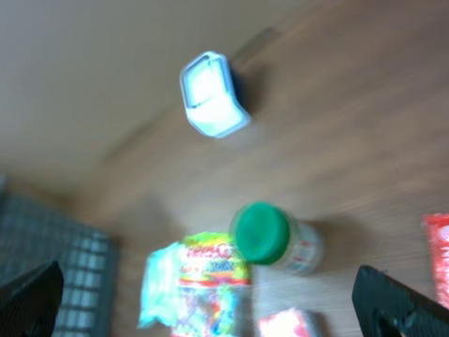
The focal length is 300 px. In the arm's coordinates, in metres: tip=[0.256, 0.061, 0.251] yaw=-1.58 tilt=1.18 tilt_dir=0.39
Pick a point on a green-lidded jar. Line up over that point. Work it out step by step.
Green-lidded jar: pixel (278, 242)
Spot straight below the gripper: (427, 336)
Gap right in the image ~ -0.082 m
Gap up in the image ~ 0.081 m
Image right, in the arm's axes = (cos(yaw), sin(yaw)) = (cos(-1.58), sin(-1.58)) = (-0.009, -1.000)
Image up, in the arm's axes = (-sin(yaw), cos(yaw)) = (1.000, -0.009)
Move = gap right * image right + gap up * image up = -0.082 * (-0.009, -1.000) + 0.081 * (1.000, -0.009) = (0.082, 0.081) m
New position = tip + move = (0.256, 0.061) + (0.082, 0.081) = (0.338, 0.142) m
Length of the move = sqrt(0.082**2 + 0.081**2) = 0.115 m
Already lined up (within 0.02 m)? 0.115 >= 0.02, so no
